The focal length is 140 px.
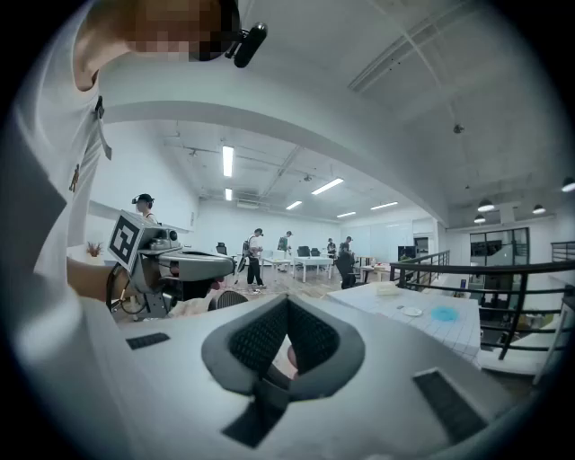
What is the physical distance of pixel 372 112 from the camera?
1538mm

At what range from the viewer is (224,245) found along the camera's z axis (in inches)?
180.67

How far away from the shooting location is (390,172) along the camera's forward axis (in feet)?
4.73

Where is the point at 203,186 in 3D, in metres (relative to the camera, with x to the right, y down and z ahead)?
(-3.101, -1.493, 4.412)

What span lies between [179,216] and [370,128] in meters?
5.21

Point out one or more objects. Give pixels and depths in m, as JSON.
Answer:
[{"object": "desk", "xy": [395, 302], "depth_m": 0.879}]

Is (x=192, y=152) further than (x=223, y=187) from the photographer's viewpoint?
No

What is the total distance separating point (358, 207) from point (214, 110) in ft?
22.80

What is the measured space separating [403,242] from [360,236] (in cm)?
205.7

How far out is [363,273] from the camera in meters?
2.59

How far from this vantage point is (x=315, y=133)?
3.285 feet

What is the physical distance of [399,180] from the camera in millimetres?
1553

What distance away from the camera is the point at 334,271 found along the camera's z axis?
5474 millimetres

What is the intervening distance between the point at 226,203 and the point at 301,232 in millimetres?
3864

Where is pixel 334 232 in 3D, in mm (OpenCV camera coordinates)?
(2660, 300, 7452)

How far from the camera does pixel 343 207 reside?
641.4cm

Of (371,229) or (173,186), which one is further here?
(371,229)

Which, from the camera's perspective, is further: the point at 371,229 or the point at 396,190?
the point at 371,229
